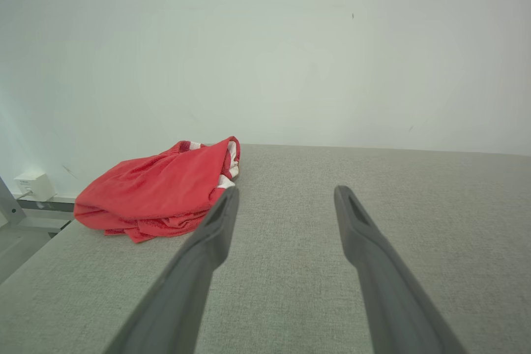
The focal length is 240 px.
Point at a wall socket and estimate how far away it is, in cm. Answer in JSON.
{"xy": [35, 186], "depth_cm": 73.4}
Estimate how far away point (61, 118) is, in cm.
65.5
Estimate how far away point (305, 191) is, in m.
0.32
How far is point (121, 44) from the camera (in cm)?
55.6
